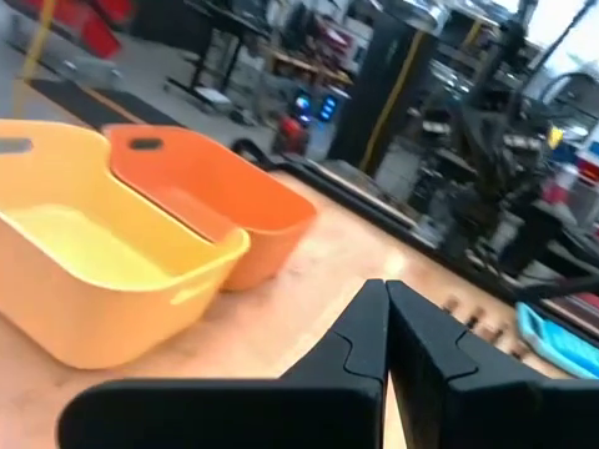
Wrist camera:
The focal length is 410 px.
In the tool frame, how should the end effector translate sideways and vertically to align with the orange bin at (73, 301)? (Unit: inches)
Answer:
left: 6; down: 2
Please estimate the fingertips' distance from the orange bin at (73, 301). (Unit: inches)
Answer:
7
